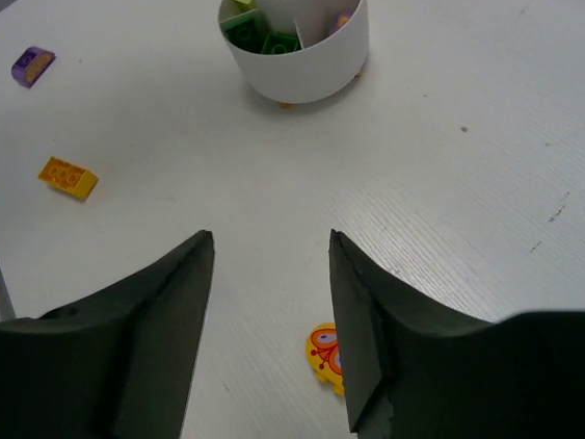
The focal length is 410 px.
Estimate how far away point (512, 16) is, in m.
0.438
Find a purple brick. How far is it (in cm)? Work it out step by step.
Location: (34, 59)
Edges: (17, 81), (44, 50)
Size in the image = sqrt((44 - 17)**2 + (81 - 50)**2) = 41 px
Actual size ~ 6.0 cm
Distance from the camera = focal length * actual size / size in the image = 410 * 6.0 / 41 = 60.0 cm
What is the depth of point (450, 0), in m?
0.467
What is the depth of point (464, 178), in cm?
37.6
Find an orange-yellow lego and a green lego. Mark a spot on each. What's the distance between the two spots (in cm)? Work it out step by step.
Orange-yellow lego: pixel (70, 178), depth ~ 47.3 cm
Green lego: pixel (277, 44), depth ~ 39.9 cm
Offset in the image plane ~ 27.6 cm
Depth offset = 47.3 - 39.9 = 7.4 cm
Total distance = sqrt(offset in the image plane**2 + depth offset**2) = sqrt(27.6**2 + 7.4**2) = 28.6 cm
